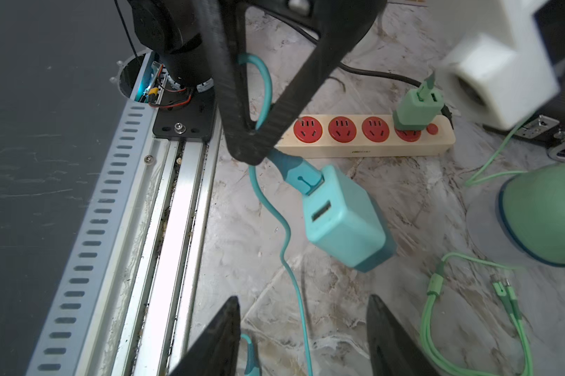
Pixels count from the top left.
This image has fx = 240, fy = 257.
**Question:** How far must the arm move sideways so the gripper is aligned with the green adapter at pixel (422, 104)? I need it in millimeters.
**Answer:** right: 133

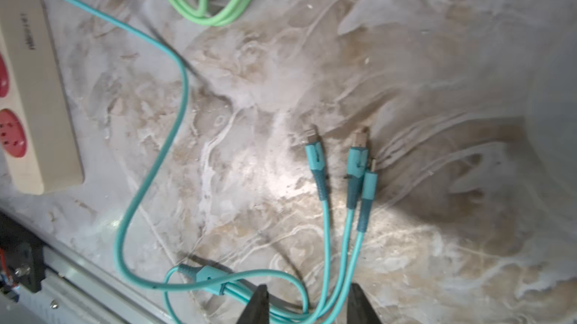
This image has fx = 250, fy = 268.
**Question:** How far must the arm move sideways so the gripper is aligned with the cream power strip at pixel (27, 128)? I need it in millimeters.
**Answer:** left: 217

